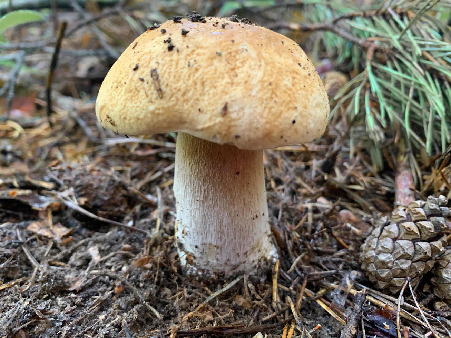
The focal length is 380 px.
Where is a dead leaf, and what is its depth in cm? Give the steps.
Pixel: (48, 230)
Edges: (27, 226), (69, 233)
Apparent size = √((69 - 27)² + (233 - 226)²) = 43 px
Actual size ≈ 2.2 cm
Depth = focal length × actual size / apparent size = 380 × 2.2 / 43 = 19.4 cm
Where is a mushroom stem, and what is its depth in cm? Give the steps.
Pixel: (221, 207)
Edges: (206, 140), (233, 273)
Apparent size = √((233 - 206)² + (273 - 140)²) = 136 px
Actual size ≈ 6.0 cm
Depth = focal length × actual size / apparent size = 380 × 6.0 / 136 = 16.8 cm
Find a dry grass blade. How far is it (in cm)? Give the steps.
Pixel: (97, 217)
Edges: (55, 194), (149, 236)
Apparent size = √((149 - 55)² + (236 - 194)²) = 103 px
Actual size ≈ 5.6 cm
Depth = focal length × actual size / apparent size = 380 × 5.6 / 103 = 20.7 cm
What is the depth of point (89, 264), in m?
0.180
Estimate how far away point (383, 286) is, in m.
0.165
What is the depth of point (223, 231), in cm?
16.8
